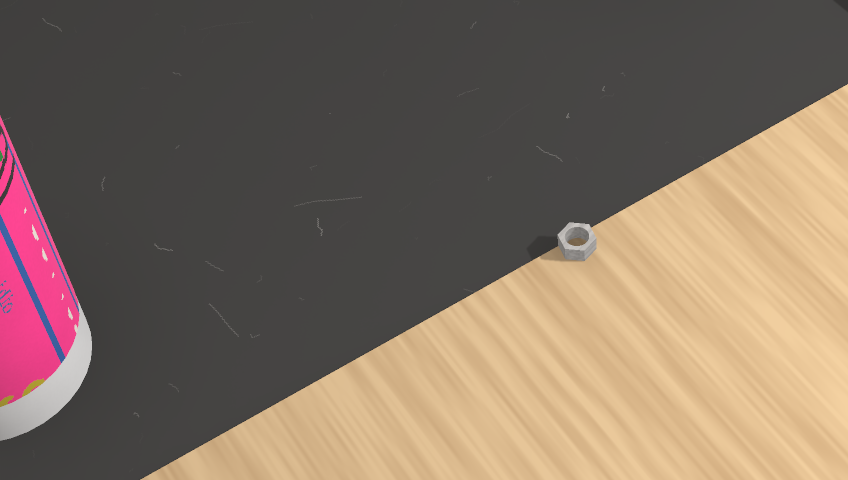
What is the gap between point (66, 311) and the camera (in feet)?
1.517

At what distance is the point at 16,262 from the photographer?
16.93 inches

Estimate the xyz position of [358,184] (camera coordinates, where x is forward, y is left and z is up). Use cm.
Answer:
(51.4, 2.0, 1.7)

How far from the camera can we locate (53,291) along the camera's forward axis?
0.452m

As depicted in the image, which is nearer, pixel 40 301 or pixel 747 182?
pixel 40 301

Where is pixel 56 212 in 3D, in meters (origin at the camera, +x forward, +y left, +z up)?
(0.518, 0.111, 0.008)

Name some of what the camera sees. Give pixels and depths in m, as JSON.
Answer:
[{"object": "nut", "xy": [577, 233], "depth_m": 0.490}]

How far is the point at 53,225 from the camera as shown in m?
0.515

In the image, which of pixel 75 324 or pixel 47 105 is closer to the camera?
pixel 75 324

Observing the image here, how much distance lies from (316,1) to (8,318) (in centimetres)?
17.6

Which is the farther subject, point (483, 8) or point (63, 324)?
point (483, 8)

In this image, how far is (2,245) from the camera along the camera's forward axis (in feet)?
1.385

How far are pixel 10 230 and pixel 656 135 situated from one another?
0.197 meters

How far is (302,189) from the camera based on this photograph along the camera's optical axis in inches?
20.28

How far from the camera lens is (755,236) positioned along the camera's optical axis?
0.487 m

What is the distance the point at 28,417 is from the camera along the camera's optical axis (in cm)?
46.6

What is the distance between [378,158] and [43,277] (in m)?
0.118

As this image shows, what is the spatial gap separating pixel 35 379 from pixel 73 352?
0.051 ft
